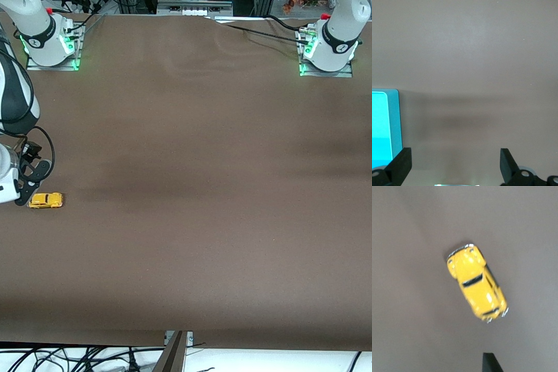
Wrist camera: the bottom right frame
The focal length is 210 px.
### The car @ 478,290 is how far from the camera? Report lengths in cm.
Around 27.2 cm.

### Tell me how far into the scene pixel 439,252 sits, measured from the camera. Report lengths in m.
Around 0.293 m.

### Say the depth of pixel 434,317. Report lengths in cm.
Around 32.6 cm.

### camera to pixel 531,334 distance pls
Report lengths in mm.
Around 330 mm.

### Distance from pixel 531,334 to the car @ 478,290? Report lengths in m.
Around 0.121 m.

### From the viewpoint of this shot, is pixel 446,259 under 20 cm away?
No.

